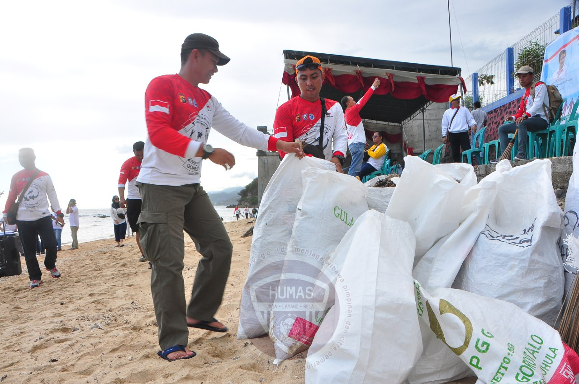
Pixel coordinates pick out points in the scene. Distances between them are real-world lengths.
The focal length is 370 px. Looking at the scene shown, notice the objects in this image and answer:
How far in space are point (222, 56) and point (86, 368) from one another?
1.65 m

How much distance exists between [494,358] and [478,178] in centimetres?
314

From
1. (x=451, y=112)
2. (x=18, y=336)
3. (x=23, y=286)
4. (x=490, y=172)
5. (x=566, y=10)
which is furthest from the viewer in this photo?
(x=566, y=10)

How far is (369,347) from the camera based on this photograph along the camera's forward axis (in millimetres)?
1076

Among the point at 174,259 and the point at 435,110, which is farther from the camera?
the point at 435,110

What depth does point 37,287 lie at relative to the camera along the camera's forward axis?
13.9ft

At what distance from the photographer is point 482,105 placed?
11.6m

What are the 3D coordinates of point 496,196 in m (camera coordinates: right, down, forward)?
(0.86, 0.02, 1.55)

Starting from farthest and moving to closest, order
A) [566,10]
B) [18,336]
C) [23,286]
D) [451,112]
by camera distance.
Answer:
1. [566,10]
2. [451,112]
3. [23,286]
4. [18,336]

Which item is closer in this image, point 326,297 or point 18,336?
point 326,297

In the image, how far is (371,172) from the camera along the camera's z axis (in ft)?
21.5

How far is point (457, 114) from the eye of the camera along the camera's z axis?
19.7 feet

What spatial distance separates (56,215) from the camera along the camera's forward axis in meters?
4.79

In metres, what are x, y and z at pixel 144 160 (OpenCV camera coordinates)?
(-0.71, -0.15, 1.81)

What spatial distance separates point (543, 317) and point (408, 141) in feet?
39.9

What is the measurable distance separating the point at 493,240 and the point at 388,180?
1.24 m

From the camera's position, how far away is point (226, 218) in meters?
36.2

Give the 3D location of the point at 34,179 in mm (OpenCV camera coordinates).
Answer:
(-2884, -141, 4227)

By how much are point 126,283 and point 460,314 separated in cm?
357

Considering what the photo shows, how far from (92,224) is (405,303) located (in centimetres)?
4297

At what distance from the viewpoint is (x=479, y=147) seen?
5727mm

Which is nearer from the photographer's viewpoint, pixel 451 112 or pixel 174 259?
pixel 174 259

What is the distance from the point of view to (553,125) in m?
4.07
